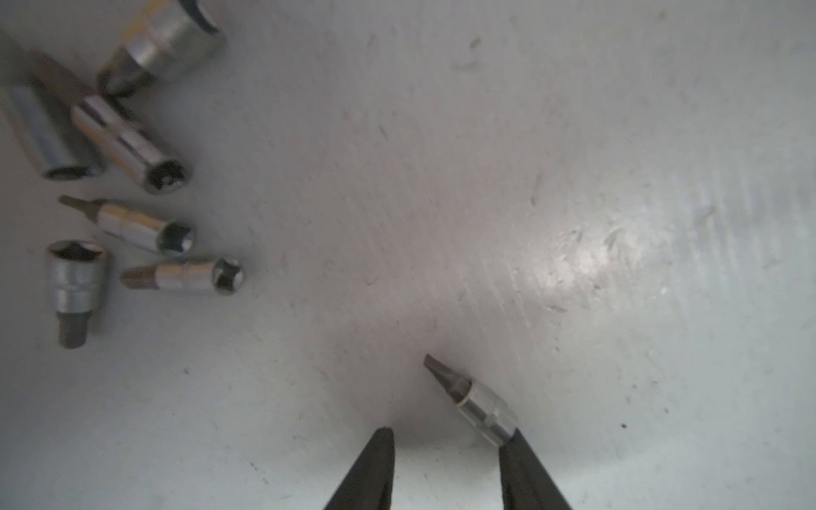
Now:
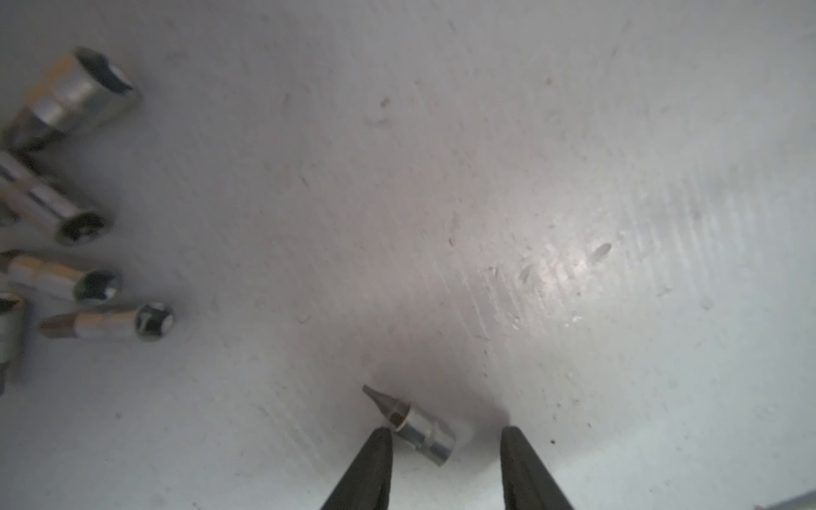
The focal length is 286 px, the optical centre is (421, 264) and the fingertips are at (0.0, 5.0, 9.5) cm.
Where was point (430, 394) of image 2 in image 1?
[496, 367]
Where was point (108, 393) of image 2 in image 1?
[178, 349]
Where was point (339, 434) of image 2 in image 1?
[397, 404]
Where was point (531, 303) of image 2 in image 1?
[615, 272]
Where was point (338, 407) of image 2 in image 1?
[398, 376]
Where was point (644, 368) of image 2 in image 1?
[737, 350]
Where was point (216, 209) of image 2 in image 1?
[292, 161]
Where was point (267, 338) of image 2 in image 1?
[333, 300]
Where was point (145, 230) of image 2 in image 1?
[221, 182]
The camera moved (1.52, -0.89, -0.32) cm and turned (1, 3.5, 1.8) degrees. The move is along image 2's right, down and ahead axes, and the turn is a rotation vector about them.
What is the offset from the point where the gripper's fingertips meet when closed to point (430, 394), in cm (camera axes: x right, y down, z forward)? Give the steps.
Match in image 1: (496, 367)
Lens distortion: small
Without the rotation = (496, 367) rotated by (-1, -3.5, -1.8) degrees = (481, 369)
Parallax in x = 481 − 430 = 51 px
Pixels from centre = 481 − 421 = 60 px
Depth = (focal length × move right − pixels from centre × move ahead) ÷ parallax = (286 × 1.52 − 60 × (-0.32)) ÷ 51 = (434.72 − (-19.2)) ÷ 51 = 453.92 ÷ 51 = 8.9 cm
Right of the camera ≈ 0.3 cm
Down from the camera ≈ 3.8 cm
From the fingertips = (right, down, depth) − fingertips = (0.3, 3.8, 8.9) − (0.0, 5.0, 9.5) = (0.3, -1.2, -0.6) cm
If I closed now, would that point be between the fingertips? maybe
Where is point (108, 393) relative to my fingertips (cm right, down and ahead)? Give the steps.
Match in image 1: (178, 349)
Lens distortion: small
Without the rotation = (178, 349) rotated by (-1, -3.5, -1.8) degrees = (148, 368)
Parallax in x = 148 − 108 = 40 px
Pixels from centre = 148 − 421 = -273 px
Depth = (focal length × move right − pixels from centre × move ahead) ÷ parallax = (286 × 1.52 − (-273) × (-0.32)) ÷ 40 = (434.72 − 87.36) ÷ 40 = 347.36 ÷ 40 = 8.7 cm
Right of the camera ≈ -9.6 cm
Down from the camera ≈ 3.7 cm
From the fingertips = (right, down, depth) − fingertips = (-9.6, 3.7, 8.7) − (0.0, 5.0, 9.5) = (-9.6, -1.3, -0.8) cm
If I closed now, would that point be between the fingertips? no
